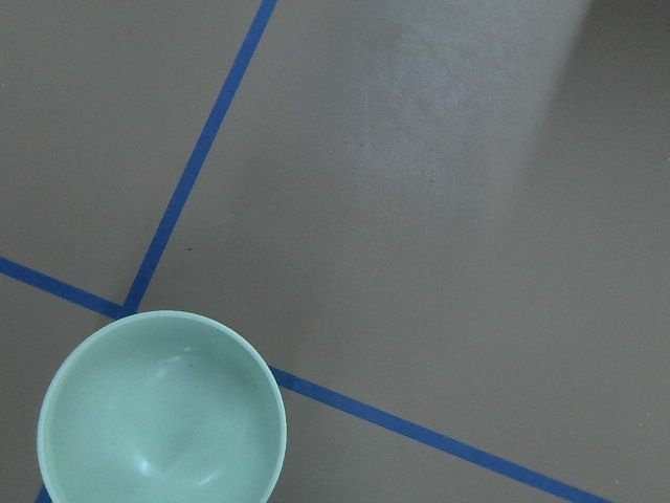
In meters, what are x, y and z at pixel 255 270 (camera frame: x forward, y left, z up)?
(0.330, 0.054, -0.014)

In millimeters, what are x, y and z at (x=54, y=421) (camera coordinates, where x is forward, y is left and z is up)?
(267, 155, -95)

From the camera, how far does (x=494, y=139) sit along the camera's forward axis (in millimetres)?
346

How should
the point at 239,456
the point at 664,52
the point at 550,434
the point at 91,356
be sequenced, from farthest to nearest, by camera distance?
the point at 664,52, the point at 550,434, the point at 239,456, the point at 91,356

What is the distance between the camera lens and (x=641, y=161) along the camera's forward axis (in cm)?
35.0

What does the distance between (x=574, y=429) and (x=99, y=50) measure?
422 millimetres

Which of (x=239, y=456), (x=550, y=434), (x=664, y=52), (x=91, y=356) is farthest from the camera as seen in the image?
(x=664, y=52)

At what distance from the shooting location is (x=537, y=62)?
1.155 feet

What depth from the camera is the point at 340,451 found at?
0.32 metres

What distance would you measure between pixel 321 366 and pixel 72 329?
168 mm

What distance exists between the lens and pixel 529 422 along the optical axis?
33.2 cm

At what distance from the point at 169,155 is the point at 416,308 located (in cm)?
20.1

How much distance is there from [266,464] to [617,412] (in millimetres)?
244

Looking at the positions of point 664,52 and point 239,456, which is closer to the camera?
point 239,456

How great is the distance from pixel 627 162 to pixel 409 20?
189mm

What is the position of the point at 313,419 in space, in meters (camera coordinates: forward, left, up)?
(0.325, 0.015, -0.114)

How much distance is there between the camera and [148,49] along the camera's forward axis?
33.8 cm

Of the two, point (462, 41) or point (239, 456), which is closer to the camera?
point (239, 456)

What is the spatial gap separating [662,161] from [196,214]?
33.7 centimetres

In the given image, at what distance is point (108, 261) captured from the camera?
0.33 m

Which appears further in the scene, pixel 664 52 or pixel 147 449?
pixel 664 52

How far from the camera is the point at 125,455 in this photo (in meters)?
0.30

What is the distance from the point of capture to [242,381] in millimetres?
301
